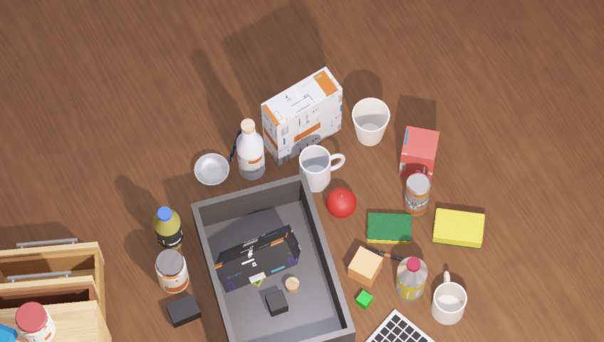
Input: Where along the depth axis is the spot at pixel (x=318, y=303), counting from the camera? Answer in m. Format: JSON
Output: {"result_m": 3.39}
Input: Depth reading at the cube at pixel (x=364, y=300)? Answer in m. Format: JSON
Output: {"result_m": 3.37}
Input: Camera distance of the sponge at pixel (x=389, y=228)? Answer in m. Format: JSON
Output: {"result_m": 3.43}
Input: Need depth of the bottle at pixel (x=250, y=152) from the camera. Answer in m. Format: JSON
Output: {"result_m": 3.38}
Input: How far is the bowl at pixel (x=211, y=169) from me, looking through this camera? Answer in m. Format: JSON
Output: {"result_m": 3.52}
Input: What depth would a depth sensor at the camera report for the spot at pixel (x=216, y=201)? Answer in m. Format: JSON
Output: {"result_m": 3.36}
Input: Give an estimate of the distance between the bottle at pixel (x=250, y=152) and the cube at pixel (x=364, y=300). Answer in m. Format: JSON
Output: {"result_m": 0.41}
